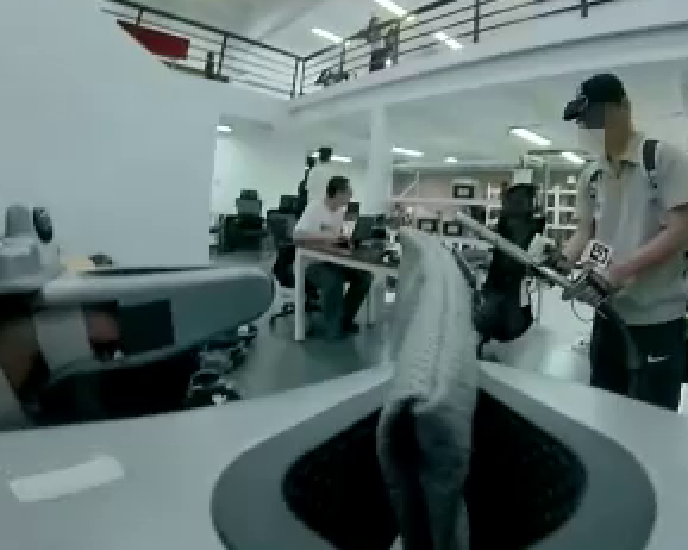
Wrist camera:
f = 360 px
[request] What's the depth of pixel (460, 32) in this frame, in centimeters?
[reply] 341.7 centimeters
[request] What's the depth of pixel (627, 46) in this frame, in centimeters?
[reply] 178.0 centimeters
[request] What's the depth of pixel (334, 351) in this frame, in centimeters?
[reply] 259.7 centimeters
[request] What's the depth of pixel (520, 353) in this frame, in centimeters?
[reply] 236.9 centimeters
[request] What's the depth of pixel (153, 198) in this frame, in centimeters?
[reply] 375.0 centimeters
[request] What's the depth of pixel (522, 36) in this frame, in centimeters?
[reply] 241.8 centimeters
